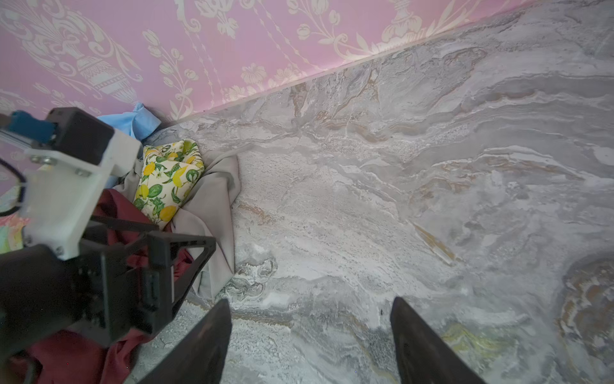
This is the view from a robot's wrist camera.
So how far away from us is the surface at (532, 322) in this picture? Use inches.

approximately 7.2 inches

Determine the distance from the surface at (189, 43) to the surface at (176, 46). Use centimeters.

approximately 2.5 centimeters

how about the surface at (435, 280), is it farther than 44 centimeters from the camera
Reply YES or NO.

NO

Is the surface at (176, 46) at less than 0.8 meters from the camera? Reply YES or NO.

YES

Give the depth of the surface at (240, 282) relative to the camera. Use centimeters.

approximately 27.8 centimeters

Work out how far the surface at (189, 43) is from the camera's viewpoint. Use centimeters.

approximately 37.5 centimeters

